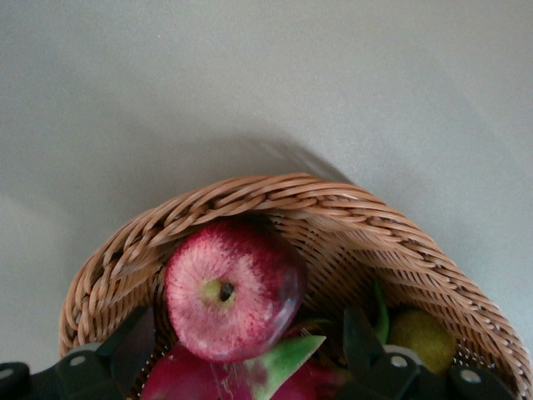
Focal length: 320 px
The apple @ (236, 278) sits 15.0 cm from the camera.
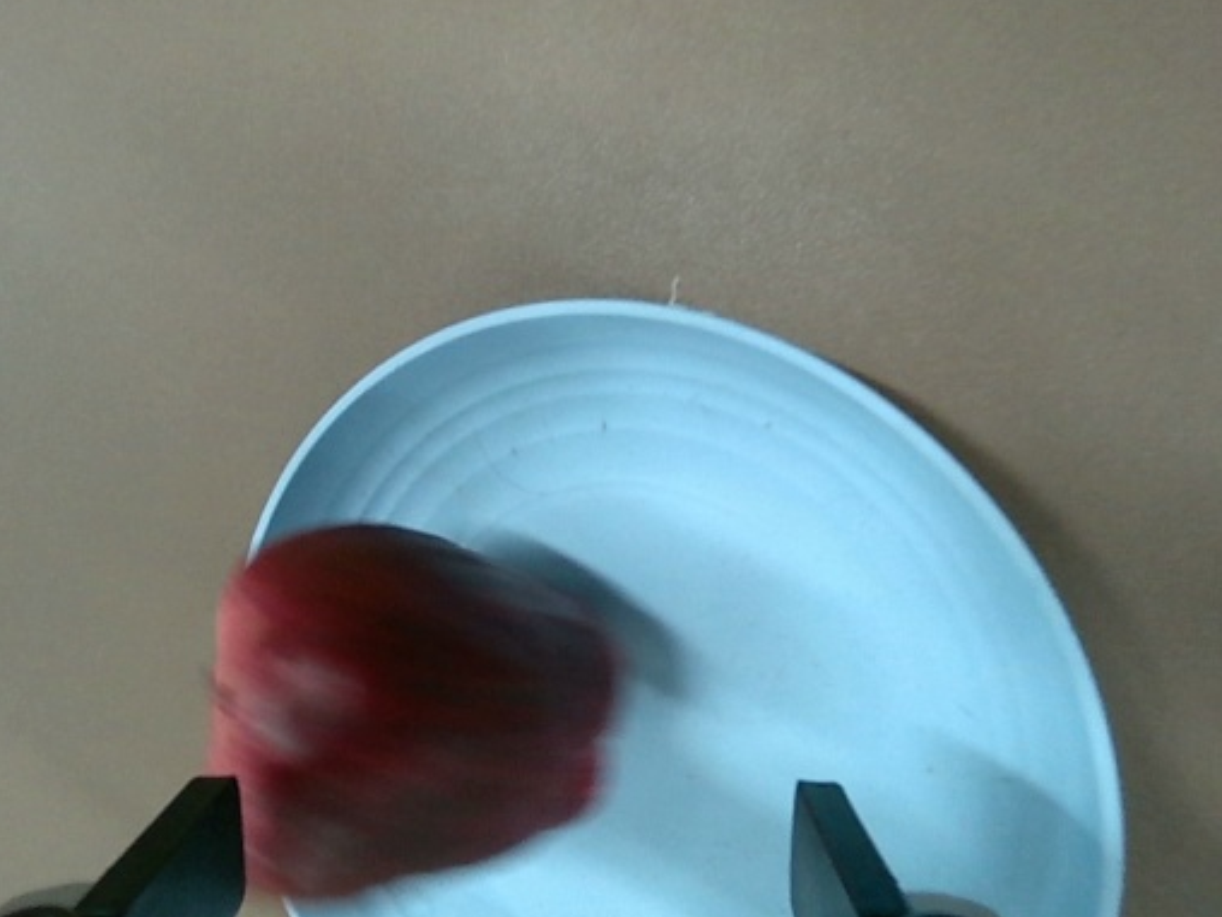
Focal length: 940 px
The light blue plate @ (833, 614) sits 18.8 cm from the camera.
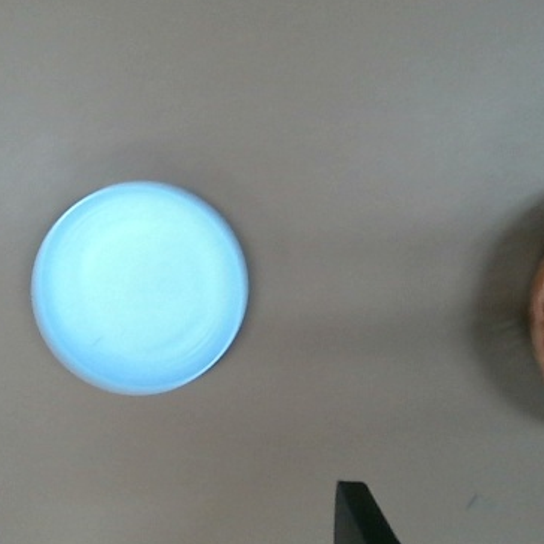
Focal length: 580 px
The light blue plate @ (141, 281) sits 56.3 cm from the camera.
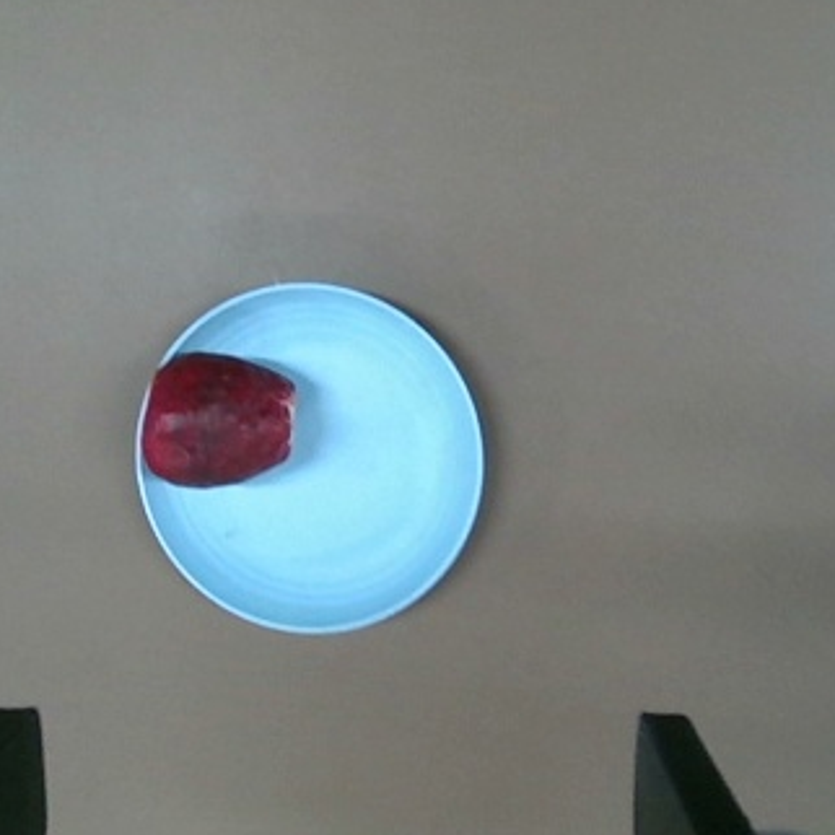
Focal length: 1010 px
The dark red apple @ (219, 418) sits 52.8 cm from the camera.
